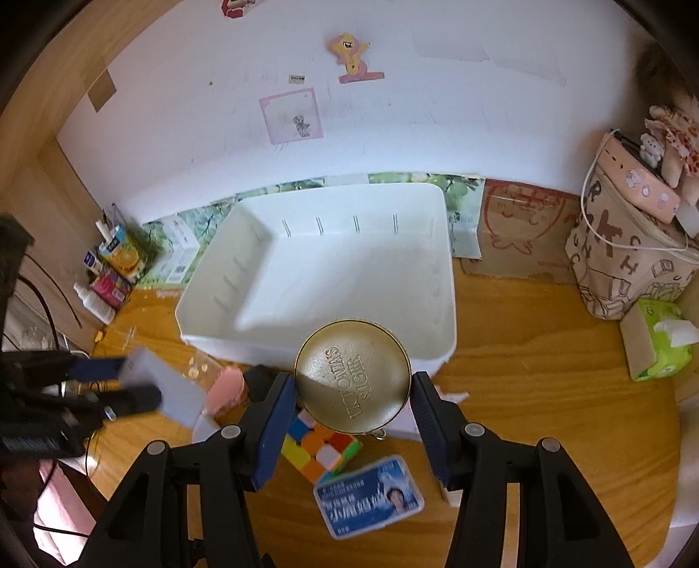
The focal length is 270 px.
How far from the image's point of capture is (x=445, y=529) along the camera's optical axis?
0.618 feet

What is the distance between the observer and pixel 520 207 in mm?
317

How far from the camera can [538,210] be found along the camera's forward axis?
31.1 centimetres

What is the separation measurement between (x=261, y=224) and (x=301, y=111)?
0.702 feet

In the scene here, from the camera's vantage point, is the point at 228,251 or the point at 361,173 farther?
the point at 228,251

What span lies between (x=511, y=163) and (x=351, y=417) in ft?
1.134

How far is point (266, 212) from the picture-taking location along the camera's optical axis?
40.3 centimetres

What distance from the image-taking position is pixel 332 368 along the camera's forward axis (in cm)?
11.5

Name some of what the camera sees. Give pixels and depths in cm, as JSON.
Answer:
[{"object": "wooden desk", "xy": [546, 385], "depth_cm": 24.4}, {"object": "colour cube", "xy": [321, 450], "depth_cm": 20.8}, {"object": "round gold tin", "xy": [353, 377], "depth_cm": 11.3}, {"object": "blue printed card", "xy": [369, 498], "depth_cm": 19.5}]

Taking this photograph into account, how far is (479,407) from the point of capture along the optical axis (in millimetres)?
252

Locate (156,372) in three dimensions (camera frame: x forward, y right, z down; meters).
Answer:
(0.132, -0.123, 0.039)

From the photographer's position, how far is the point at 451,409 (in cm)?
9.0

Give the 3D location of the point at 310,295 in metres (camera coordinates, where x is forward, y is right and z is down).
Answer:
(0.368, -0.059, -0.019)

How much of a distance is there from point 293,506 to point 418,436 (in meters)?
0.153

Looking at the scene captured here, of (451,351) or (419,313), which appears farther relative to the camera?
(419,313)

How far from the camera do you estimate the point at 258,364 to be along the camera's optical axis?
30.5 cm
